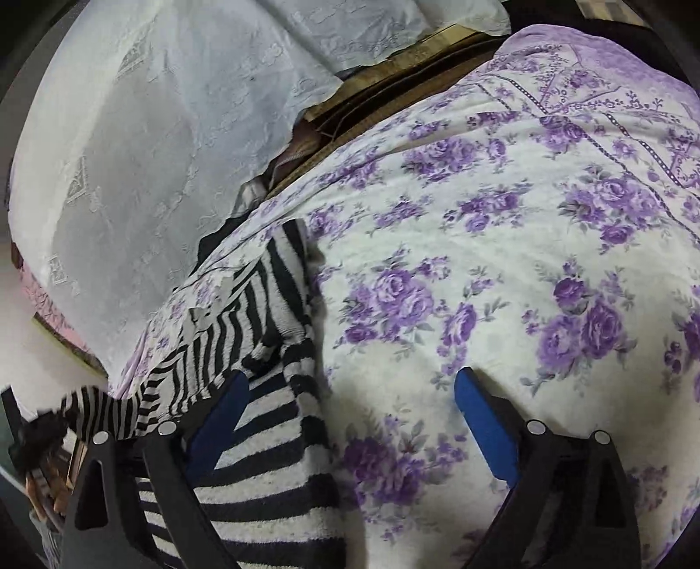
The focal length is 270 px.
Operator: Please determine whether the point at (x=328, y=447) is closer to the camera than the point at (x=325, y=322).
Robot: yes
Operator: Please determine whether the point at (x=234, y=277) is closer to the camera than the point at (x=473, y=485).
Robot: no
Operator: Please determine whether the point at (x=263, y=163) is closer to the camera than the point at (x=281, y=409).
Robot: no
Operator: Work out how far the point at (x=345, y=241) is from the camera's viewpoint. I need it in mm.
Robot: 233 mm
